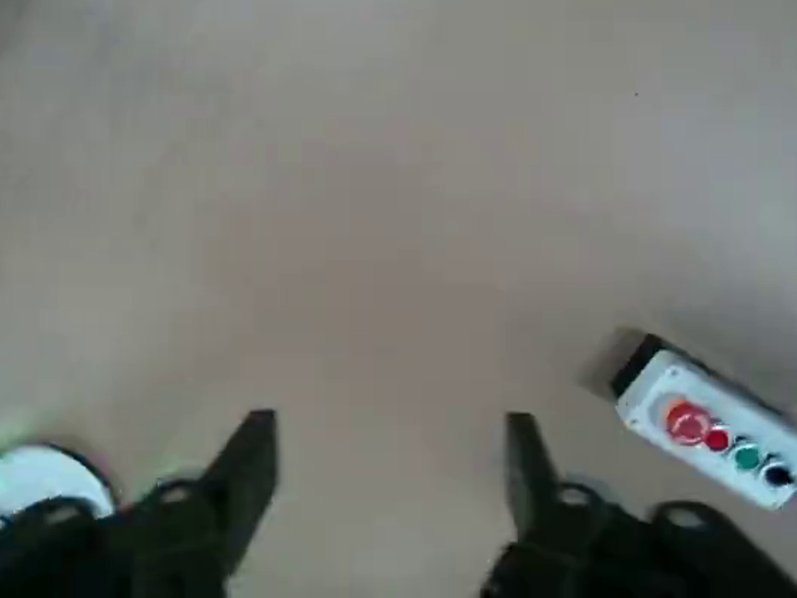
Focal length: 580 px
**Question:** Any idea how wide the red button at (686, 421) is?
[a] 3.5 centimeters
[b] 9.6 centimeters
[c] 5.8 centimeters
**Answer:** [a]

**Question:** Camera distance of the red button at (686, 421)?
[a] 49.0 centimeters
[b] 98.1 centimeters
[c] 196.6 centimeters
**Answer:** [a]

